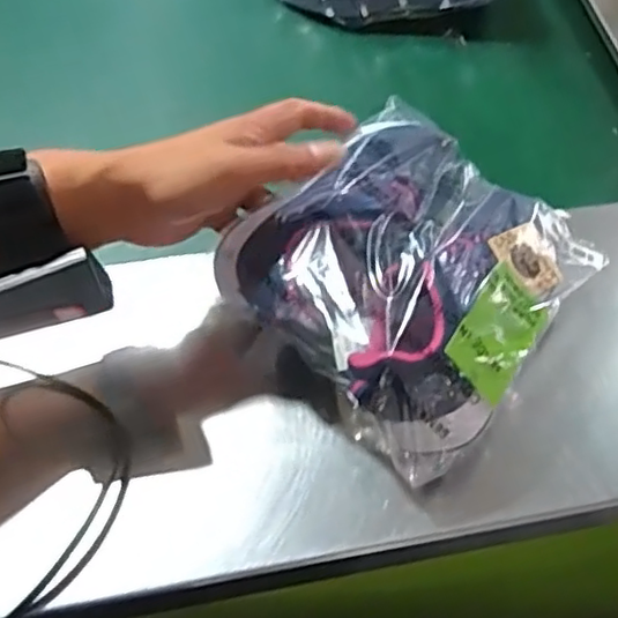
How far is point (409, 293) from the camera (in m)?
0.419
